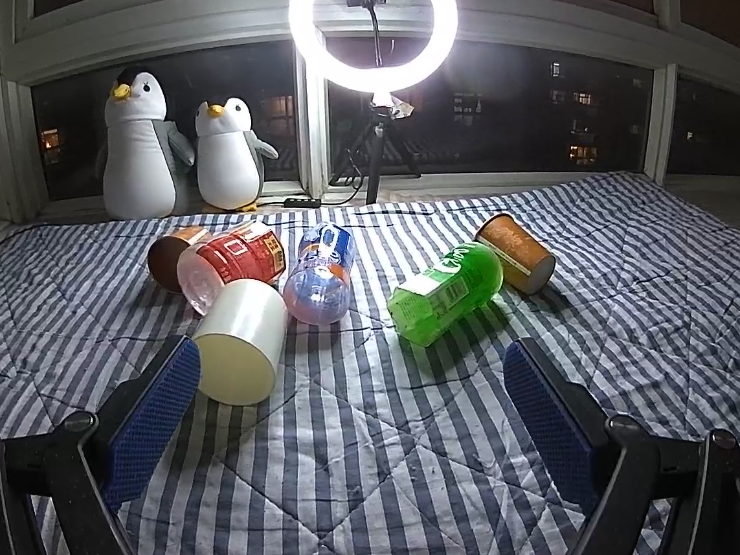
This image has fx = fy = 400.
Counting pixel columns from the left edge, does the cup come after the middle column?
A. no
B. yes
A

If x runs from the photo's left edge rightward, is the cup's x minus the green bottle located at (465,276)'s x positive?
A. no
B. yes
A

